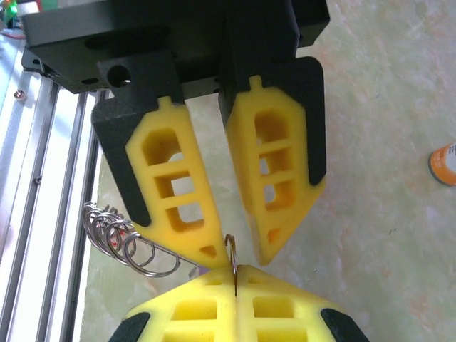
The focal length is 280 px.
* **the bottle at pixel (442, 159) fingertip range (centimetres):** 38
